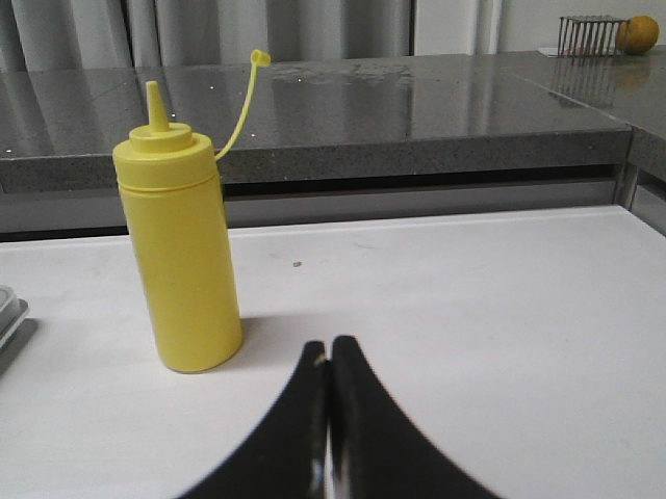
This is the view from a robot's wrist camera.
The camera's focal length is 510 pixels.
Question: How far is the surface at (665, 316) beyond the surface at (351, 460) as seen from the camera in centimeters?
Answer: 34cm

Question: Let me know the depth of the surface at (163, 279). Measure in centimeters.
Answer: 34cm

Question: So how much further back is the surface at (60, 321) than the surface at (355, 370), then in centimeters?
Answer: 34cm

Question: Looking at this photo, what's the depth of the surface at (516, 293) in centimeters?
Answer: 45cm

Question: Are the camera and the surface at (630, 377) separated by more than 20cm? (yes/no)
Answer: yes

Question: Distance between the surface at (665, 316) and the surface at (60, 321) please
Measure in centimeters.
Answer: 50cm

